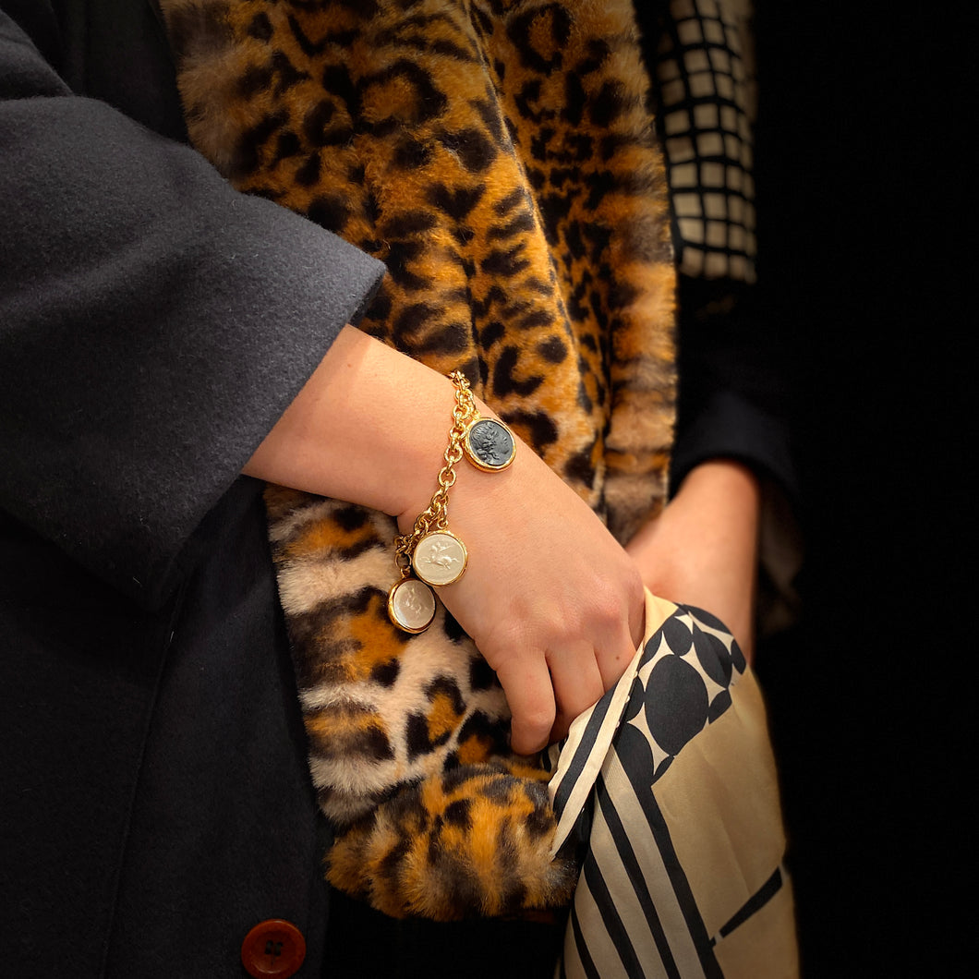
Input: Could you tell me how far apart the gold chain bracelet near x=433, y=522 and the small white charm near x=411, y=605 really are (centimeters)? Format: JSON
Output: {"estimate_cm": 3.3}
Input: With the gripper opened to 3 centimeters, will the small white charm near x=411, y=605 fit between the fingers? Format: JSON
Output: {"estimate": true}
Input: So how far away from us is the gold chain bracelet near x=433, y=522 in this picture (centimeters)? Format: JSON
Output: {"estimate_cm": 35.5}
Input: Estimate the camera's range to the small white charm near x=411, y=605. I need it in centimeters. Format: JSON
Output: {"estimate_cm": 36.2}
